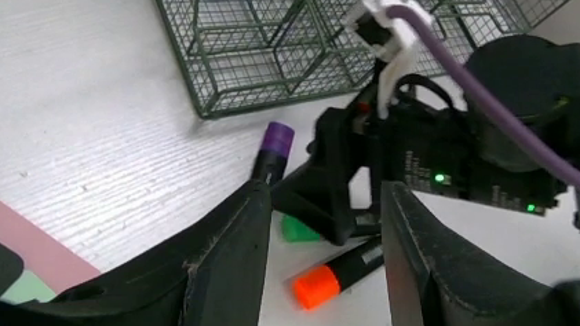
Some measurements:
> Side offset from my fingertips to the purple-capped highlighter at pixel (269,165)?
left: 0.058 m
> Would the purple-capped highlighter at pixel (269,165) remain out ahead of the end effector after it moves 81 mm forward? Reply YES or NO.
YES
